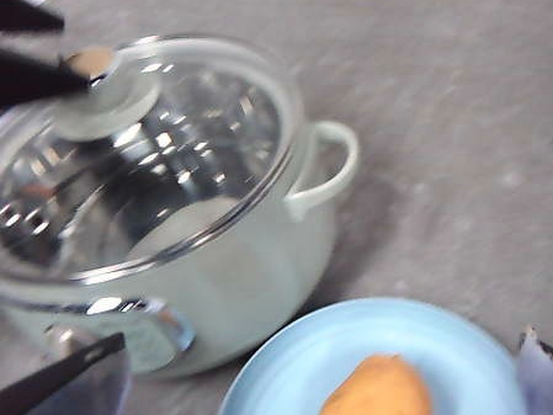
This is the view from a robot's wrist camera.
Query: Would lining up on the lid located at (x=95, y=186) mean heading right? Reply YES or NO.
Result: NO
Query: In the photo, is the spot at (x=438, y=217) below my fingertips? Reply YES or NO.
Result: NO
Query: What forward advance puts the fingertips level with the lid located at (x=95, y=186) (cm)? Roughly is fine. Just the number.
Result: 32
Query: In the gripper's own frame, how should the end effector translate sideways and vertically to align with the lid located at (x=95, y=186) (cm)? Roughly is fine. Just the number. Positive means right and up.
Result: -19, -5
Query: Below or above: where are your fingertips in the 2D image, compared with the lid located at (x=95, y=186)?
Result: below
